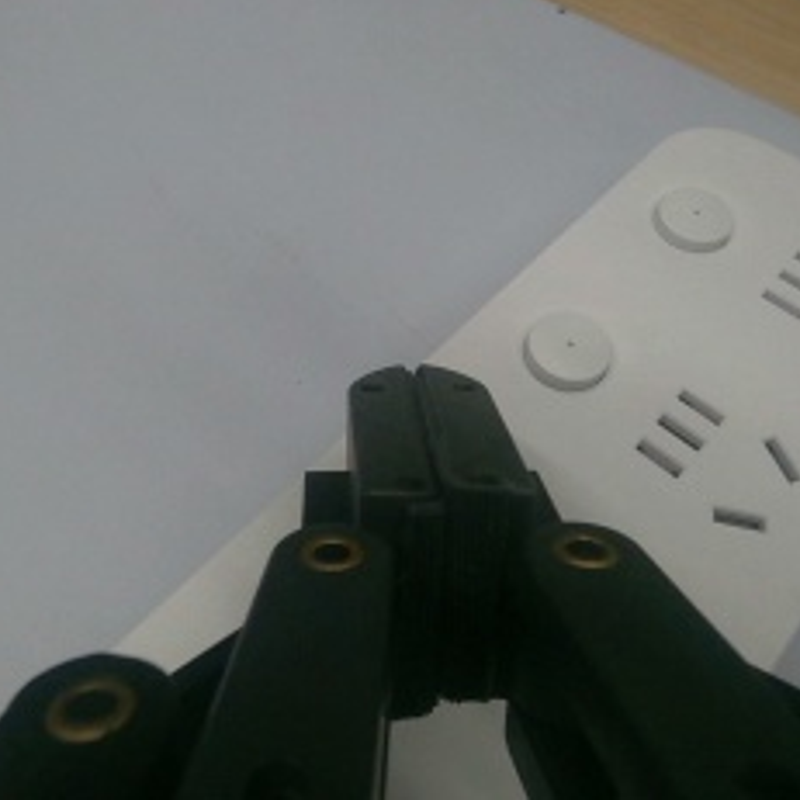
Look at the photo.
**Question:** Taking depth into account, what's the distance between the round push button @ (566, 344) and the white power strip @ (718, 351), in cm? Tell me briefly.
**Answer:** Between the round push button @ (566, 344) and the white power strip @ (718, 351), the distance is 2.8cm.

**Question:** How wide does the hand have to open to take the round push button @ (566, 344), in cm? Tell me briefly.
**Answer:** From the image, the width of the round push button @ (566, 344) is estimated at 1.5cm.

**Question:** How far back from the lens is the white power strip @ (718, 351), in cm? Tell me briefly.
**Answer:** From the lens, the white power strip @ (718, 351) is about 13.1cm away.

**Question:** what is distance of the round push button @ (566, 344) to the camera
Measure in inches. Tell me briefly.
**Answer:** Measured from the camera, the round push button @ (566, 344) is 5.0in away.

